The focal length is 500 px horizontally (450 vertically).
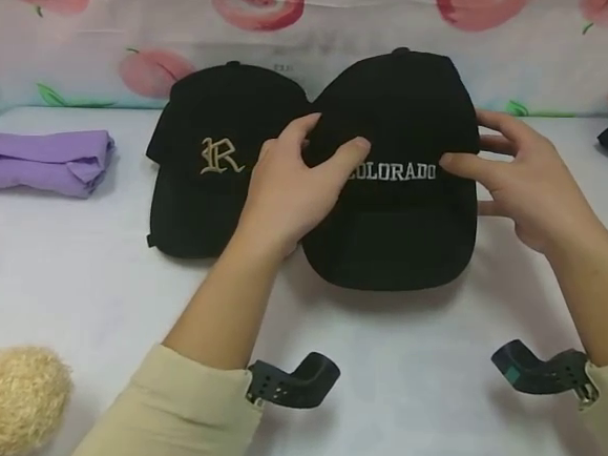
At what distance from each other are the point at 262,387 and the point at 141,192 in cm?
33.2

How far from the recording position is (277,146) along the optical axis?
0.394 meters

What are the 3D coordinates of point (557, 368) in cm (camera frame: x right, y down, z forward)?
(17.1, 10.4, 34.4)

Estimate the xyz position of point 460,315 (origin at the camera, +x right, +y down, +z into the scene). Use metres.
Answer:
(0.141, 0.086, 0.458)

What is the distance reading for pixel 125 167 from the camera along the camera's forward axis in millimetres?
611

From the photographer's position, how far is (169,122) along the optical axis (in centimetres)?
56.5

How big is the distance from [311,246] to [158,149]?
0.782 feet

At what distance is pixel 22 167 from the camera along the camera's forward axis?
56.3 cm

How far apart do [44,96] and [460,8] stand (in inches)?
21.14

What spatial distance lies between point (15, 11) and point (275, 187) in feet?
1.367

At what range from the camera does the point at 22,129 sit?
2.128 ft

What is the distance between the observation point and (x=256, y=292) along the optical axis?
34.1cm

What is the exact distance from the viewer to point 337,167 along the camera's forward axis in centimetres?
37.4

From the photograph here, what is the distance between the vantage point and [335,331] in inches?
18.05

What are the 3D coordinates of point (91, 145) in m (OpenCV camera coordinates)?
(-0.233, -0.102, 0.562)

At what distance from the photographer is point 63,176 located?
0.557 m
